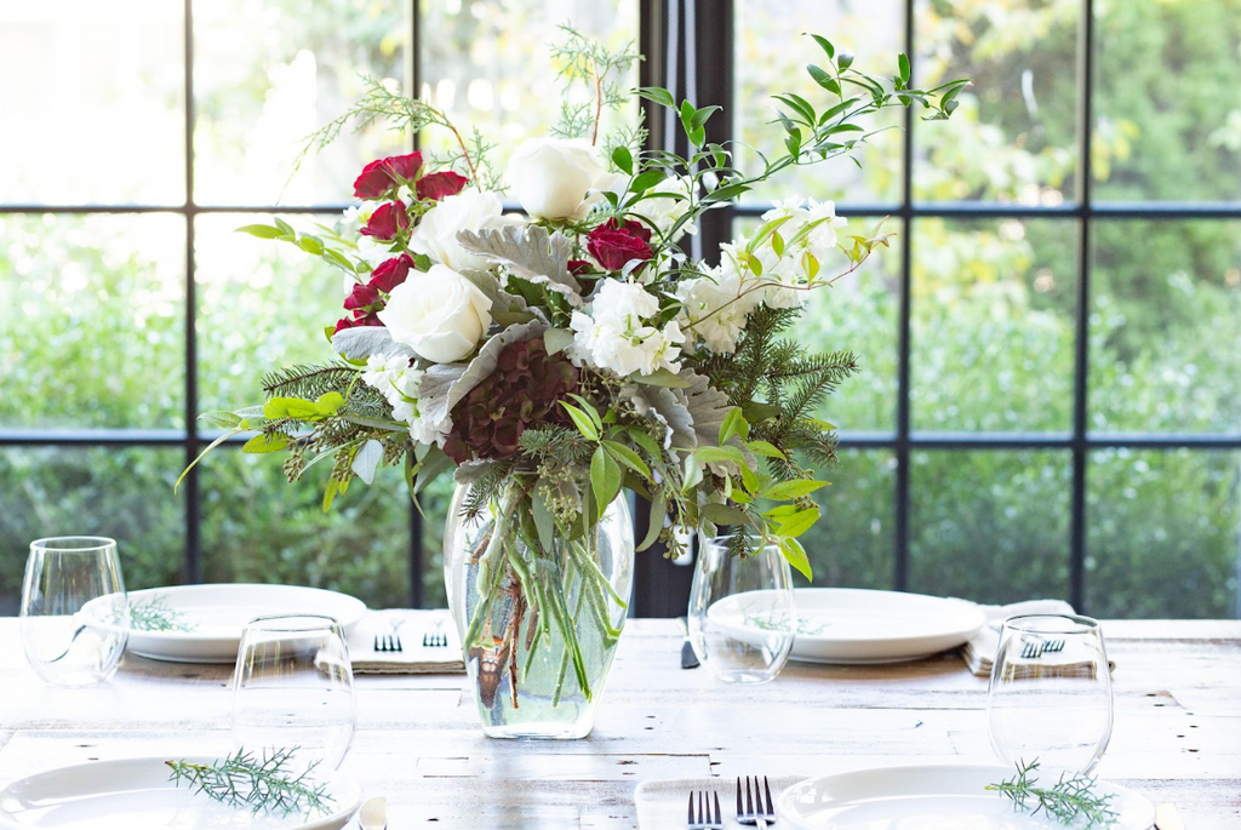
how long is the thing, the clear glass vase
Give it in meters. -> 0.21
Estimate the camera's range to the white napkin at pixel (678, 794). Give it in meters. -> 1.53
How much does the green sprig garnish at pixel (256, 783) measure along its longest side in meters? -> 0.12
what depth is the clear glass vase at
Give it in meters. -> 1.64
